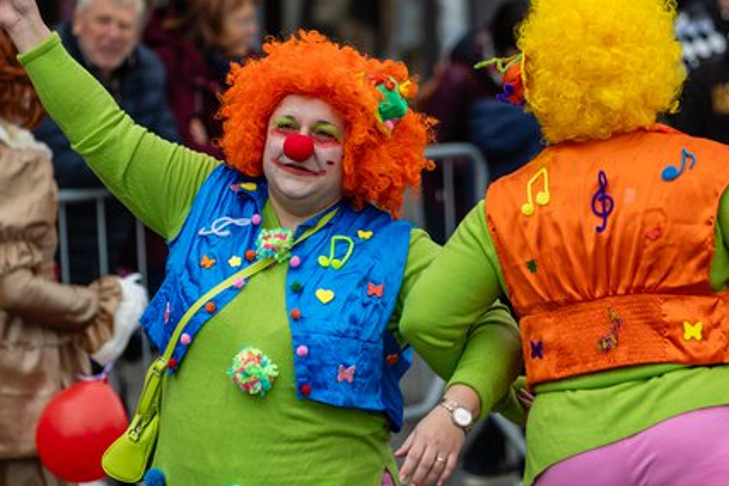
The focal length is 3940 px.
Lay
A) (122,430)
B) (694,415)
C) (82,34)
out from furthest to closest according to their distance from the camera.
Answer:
(82,34)
(122,430)
(694,415)

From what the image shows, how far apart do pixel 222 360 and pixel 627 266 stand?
1.06 m

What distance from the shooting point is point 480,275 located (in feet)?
27.0

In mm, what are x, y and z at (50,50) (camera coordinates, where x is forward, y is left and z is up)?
(8859, 707, 434)

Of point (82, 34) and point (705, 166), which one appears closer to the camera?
point (705, 166)

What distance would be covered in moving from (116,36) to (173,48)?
1.44 meters

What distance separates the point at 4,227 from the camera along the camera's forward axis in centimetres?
1117

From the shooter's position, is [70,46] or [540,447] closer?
[540,447]

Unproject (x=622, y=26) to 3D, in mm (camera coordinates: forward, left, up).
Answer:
(8108, -530, 446)

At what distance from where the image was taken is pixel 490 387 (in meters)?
8.31

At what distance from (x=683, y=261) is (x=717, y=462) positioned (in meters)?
0.42

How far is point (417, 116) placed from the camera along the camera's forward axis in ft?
29.6

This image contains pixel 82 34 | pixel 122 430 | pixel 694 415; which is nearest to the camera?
pixel 694 415

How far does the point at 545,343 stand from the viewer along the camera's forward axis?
8089 millimetres

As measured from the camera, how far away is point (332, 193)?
8.77 meters

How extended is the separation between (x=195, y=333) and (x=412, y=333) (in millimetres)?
568

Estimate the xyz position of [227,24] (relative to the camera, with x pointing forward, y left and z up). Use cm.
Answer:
(1590, 55, 88)

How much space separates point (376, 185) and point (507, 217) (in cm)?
67

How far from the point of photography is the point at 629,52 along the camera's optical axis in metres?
8.11

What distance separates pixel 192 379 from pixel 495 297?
75cm

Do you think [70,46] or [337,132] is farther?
[70,46]

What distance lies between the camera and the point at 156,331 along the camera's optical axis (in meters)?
8.92

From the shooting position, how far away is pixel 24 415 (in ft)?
37.1
